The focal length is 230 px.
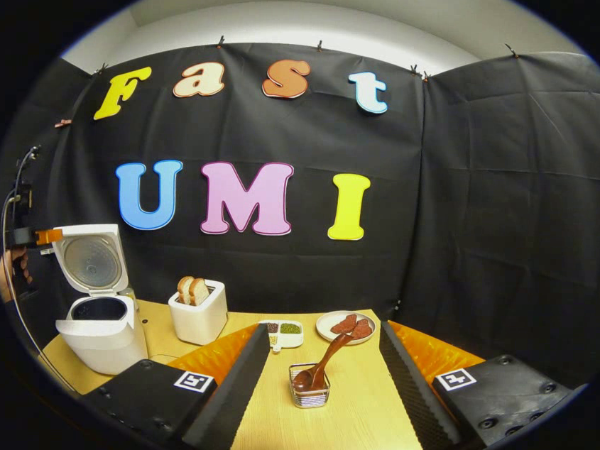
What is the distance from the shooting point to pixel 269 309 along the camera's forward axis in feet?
3.040

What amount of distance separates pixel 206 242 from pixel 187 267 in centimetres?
15.8

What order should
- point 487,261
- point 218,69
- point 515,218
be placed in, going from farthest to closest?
1. point 218,69
2. point 487,261
3. point 515,218

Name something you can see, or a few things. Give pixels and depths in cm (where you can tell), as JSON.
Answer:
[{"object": "table", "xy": [358, 418]}, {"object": "divided dish", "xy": [283, 331], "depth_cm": 65.8}, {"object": "rice cooker", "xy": [99, 329]}, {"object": "toaster", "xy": [197, 313], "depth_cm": 52.7}, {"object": "chopstick holder", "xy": [309, 393], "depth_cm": 32.9}, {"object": "plate", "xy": [346, 326], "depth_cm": 67.4}]

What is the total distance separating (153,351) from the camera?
0.465m

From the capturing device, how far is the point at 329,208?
0.896 meters

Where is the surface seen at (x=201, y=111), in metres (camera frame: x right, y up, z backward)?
(-0.415, 0.515, -0.759)

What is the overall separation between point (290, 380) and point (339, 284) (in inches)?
24.20

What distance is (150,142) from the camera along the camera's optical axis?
2.404ft

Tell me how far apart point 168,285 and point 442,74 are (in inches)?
67.98

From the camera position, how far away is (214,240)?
0.862 m

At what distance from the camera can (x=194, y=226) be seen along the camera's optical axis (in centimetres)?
84.1

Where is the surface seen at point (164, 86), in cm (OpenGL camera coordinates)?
(-62.2, 68.0, -68.1)

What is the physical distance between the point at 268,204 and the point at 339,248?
0.351 m

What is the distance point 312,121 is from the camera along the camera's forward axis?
825mm

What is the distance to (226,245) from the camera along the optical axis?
871 mm

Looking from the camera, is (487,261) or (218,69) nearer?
(487,261)

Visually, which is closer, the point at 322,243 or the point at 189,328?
the point at 189,328
